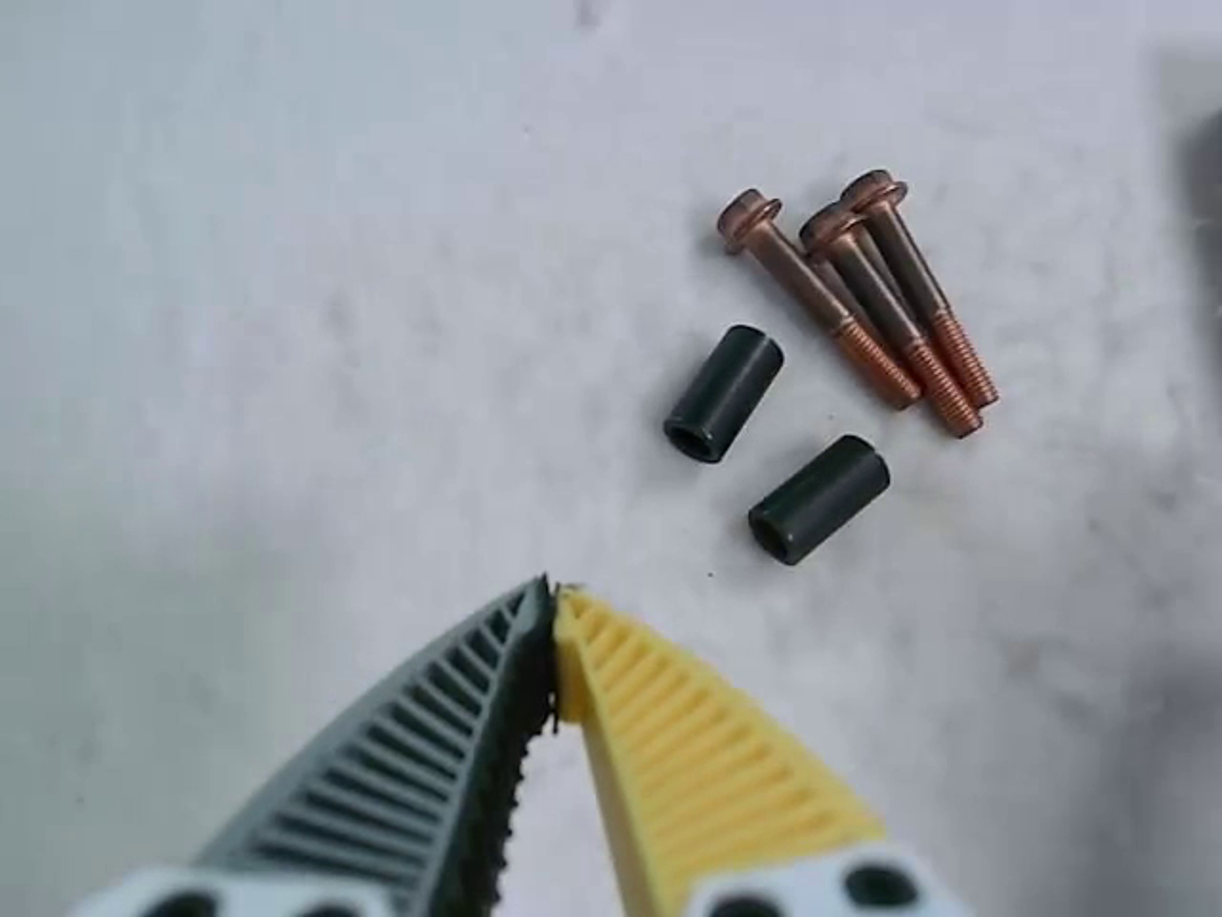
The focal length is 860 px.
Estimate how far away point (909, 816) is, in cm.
20.6
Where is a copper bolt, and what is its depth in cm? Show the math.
Pixel: (745, 224)
Endpoints: (733, 199), (885, 400)
Apparent size = sqrt((885 - 733)^2 + (400 - 199)^2) = 252 px
Actual size: about 7.2 cm
Distance from the camera = focal length * actual size / apparent size = 860 * 7.2 / 252 = 24.6 cm
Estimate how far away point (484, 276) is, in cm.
24.9
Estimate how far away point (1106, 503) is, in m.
0.236
